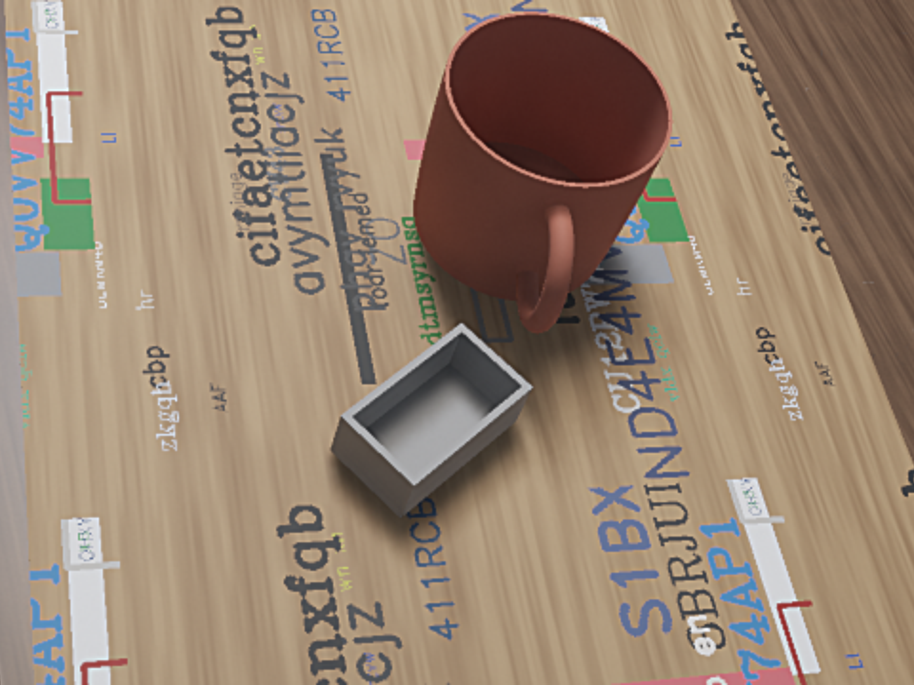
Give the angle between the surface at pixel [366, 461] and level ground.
90°
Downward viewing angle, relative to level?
53°
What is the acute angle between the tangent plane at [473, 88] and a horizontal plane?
88°
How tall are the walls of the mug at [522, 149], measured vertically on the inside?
0.078m
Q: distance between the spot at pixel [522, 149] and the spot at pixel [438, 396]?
0.148m
